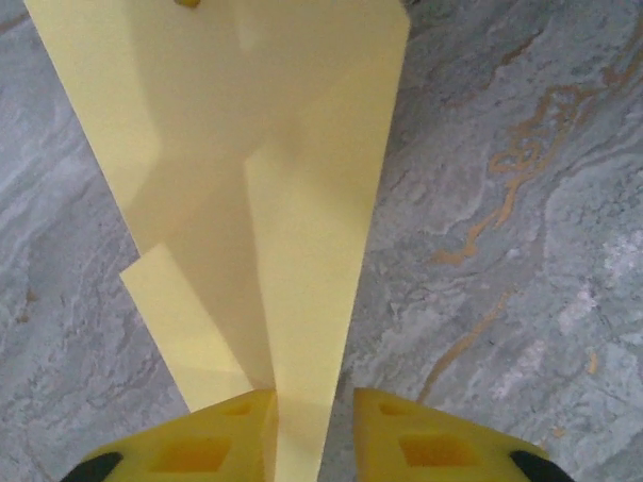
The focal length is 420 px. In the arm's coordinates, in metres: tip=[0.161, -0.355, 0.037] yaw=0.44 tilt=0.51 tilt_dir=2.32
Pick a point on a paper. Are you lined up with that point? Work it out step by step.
Paper: at (234, 117)
Spot straight below the gripper: (324, 393)
Error right in the picture ≈ -0.023 m
Error up in the picture ≈ 0.074 m
Picture right, in the arm's axes = (cos(yaw), sin(yaw)) = (cos(0.44), sin(0.44)) = (0.905, 0.426)
Picture up, in the arm's axes = (-sin(yaw), cos(yaw)) = (-0.426, 0.905)
Move = error right × picture right + error up × picture up = -0.023 × (0.905, 0.426) + 0.074 × (-0.426, 0.905) = (-0.052, 0.057) m
New position = tip + move = (0.161, -0.355) + (-0.052, 0.057) = (0.109, -0.298) m
Length of the move = √((-0.052)² + 0.057²) = 0.077 m
Lined up (within 0.02 m)? 0.077 ≥ 0.02, so no
